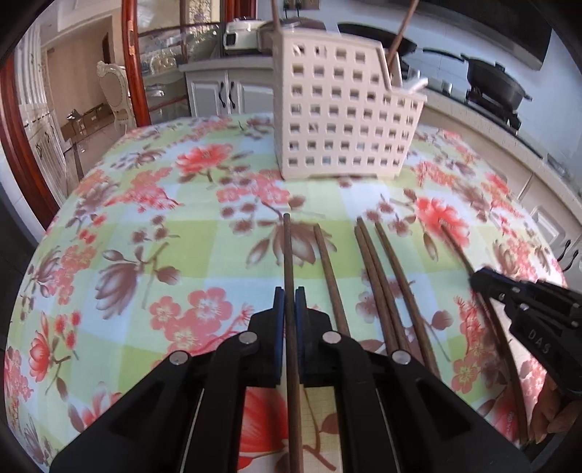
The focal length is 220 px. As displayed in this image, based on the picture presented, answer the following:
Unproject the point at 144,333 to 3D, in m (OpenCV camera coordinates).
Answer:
(-0.099, 0.064, 0.119)

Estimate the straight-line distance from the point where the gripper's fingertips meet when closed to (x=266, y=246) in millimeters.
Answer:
54

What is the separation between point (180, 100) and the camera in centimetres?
109.4

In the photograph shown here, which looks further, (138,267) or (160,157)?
(160,157)

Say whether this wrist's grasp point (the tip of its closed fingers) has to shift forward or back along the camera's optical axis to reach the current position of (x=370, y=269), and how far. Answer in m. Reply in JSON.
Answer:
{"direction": "forward", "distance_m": 0.027}

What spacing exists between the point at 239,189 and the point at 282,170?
1.82 inches

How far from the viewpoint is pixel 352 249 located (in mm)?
174

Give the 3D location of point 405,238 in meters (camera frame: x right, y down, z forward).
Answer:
(0.103, 0.000, 0.183)

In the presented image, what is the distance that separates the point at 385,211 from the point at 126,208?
0.900ft

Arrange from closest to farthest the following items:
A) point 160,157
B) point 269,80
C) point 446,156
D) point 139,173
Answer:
point 139,173 → point 160,157 → point 446,156 → point 269,80

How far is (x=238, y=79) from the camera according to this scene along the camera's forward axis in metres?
0.73

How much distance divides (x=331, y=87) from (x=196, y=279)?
186mm

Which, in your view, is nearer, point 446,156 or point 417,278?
point 417,278

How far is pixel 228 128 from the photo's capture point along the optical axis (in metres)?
0.33

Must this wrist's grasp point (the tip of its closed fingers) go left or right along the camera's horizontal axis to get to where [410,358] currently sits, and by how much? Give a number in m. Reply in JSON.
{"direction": "right", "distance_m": 0.041}

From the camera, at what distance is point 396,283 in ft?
0.50

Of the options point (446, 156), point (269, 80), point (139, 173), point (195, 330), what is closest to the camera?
point (195, 330)

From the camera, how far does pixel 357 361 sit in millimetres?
62

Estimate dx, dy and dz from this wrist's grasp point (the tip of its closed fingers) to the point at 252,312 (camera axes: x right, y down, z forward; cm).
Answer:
(-2.4, 1.2, 0.6)

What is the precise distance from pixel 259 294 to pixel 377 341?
3.31 inches

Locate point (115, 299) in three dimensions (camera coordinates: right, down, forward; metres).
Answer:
(-0.137, 0.047, 0.131)

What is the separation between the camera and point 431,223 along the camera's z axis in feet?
0.65

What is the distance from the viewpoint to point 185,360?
2.35 inches

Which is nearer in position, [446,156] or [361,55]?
[361,55]

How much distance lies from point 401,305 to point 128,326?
0.643 ft

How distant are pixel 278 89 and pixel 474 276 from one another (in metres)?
0.24

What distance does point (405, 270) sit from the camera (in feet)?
0.53
